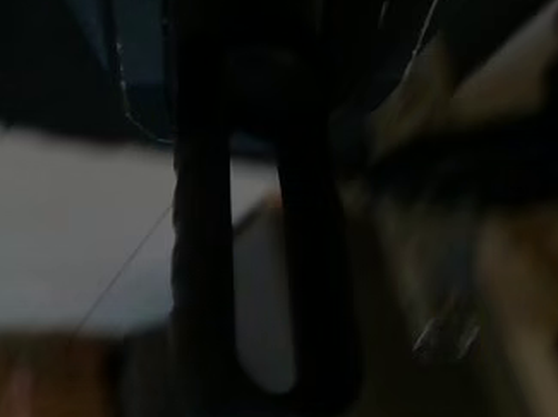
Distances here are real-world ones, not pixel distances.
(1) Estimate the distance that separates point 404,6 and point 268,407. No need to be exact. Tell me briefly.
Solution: 5 cm
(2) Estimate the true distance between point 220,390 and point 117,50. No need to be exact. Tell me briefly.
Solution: About 4 cm, straight-line.
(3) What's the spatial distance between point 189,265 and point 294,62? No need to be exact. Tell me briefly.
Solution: About 3 cm apart.
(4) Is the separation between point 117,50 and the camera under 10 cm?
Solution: Yes
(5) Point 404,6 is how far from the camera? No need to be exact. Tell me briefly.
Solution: 8 cm or so.
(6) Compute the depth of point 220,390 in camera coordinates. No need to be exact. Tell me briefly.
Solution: 7 cm from the camera.
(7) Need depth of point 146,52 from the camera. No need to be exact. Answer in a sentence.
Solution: That's 8 cm.
